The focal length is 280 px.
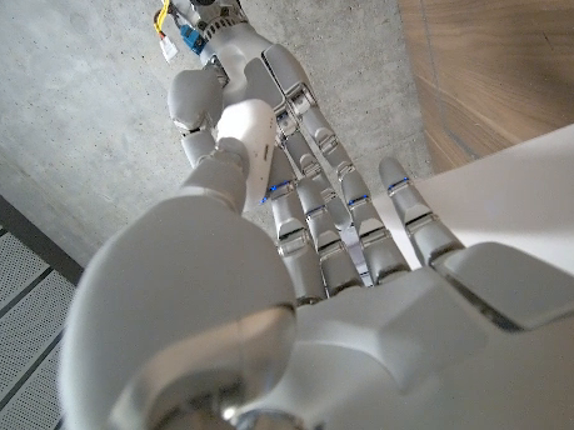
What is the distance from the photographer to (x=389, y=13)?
28.06 inches

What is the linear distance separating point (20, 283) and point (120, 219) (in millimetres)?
421

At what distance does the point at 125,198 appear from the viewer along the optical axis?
3.688 feet

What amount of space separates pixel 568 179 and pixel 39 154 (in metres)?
1.399

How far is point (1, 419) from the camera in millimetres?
1003

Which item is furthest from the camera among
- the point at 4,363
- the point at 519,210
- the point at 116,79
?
the point at 4,363

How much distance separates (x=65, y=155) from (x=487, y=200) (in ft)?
4.216

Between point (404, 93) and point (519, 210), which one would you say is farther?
point (404, 93)

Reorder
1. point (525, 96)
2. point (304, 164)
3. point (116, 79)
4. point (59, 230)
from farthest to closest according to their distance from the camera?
point (59, 230) → point (116, 79) → point (525, 96) → point (304, 164)

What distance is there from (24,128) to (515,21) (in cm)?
134.7

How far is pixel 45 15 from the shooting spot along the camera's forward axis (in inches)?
33.95

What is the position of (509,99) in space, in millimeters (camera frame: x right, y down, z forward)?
(269, -129, 311)

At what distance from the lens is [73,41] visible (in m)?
0.884

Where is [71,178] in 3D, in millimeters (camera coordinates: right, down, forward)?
(-774, -122, 1115)

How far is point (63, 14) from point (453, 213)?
43.67 inches

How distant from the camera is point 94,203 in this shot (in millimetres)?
1159

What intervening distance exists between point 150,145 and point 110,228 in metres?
0.418

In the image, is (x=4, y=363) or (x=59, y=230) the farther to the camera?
(x=59, y=230)

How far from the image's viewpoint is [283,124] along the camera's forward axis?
25.9 centimetres

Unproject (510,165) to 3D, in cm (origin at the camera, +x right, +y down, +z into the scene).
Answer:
(14.5, -2.9, 16.6)

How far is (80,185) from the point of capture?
112.7cm

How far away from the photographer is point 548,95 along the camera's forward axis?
243 millimetres

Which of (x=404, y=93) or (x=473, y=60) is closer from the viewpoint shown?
(x=473, y=60)
